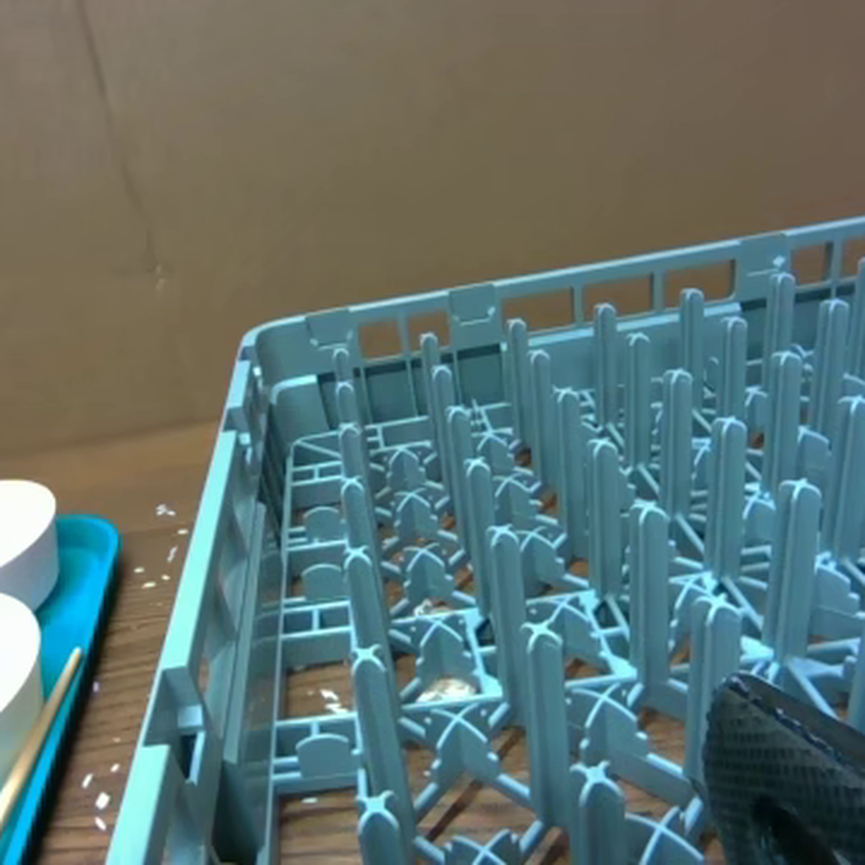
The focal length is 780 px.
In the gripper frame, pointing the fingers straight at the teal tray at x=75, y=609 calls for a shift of 142 mm to the left and 195 mm down.
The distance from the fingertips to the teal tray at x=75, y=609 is 364 mm.
